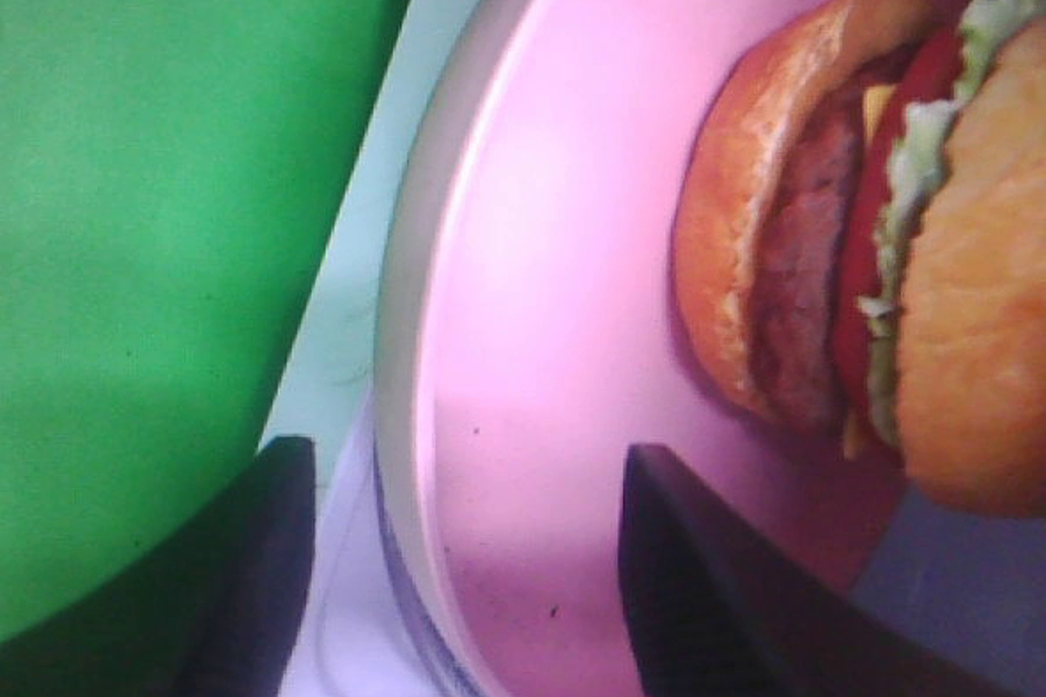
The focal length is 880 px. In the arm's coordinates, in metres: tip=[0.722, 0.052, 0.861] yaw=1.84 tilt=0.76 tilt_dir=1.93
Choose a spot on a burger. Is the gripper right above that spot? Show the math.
Burger: at (859, 236)
Where the gripper would land: (175, 333)
Error right in the picture: about 0.116 m
Error up in the picture: about 0.017 m
Picture right, in the arm's axes = (cos(yaw), sin(yaw)) = (cos(1.84), sin(1.84)) = (-0.266, 0.964)
Picture up, in the arm's axes = (-sin(yaw), cos(yaw)) = (-0.964, -0.266)
Move = error right * picture right + error up * picture up = 0.116 * (-0.266, 0.964) + 0.017 * (-0.964, -0.266) = (-0.047, 0.107) m
Goal = tip + move = (0.722, 0.052) + (-0.047, 0.107) = (0.675, 0.159) m
Length of the move = sqrt((-0.047)^2 + 0.107^2) = 0.117 m
Lined up (within 0.02 m)? 0.117 >= 0.02, so no
